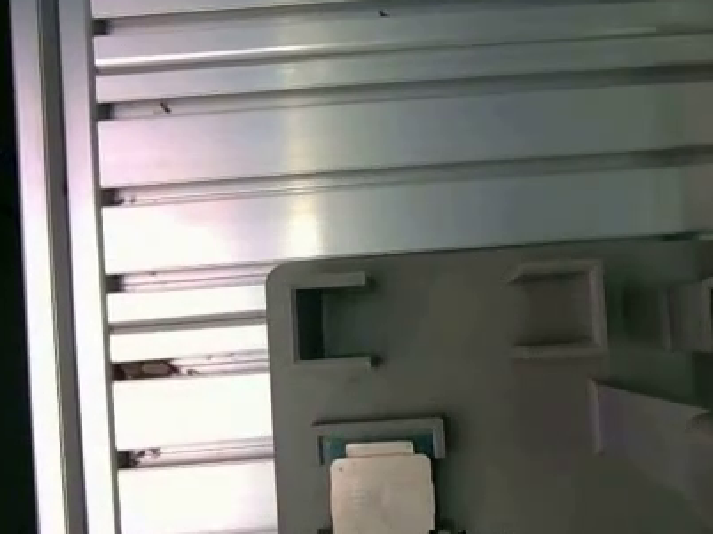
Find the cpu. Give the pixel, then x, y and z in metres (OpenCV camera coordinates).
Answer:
(380, 501), at (0.010, 0.099, 0.292)

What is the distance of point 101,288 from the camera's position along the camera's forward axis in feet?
1.088

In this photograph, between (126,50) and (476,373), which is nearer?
(476,373)

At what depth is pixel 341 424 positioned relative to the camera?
0.982 ft

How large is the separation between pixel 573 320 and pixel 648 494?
85 millimetres

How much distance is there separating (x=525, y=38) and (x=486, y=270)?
11.1 cm

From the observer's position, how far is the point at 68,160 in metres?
0.337

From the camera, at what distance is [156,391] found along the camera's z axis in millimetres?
324

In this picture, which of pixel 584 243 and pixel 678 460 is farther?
pixel 584 243

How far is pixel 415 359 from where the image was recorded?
0.310m

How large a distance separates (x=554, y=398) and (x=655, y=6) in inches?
7.48

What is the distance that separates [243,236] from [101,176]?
0.071 meters

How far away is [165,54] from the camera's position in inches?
13.29

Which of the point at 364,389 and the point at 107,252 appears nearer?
the point at 364,389

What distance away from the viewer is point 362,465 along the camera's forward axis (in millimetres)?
294

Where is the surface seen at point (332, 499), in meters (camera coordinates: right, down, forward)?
(-0.010, 0.098, 0.293)

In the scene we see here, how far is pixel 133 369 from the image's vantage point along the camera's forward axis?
12.95 inches

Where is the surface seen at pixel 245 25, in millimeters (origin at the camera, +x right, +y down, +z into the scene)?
(-51, -112, 336)

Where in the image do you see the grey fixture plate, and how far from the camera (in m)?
(571, 451), 0.301 m
